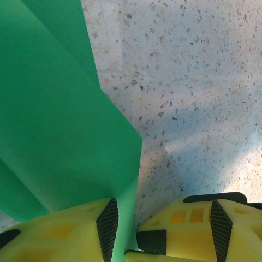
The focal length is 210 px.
the paper at (52,120) offset from fingertips = Left by 4 centimeters, up by 4 centimeters and forward by 1 centimeter.
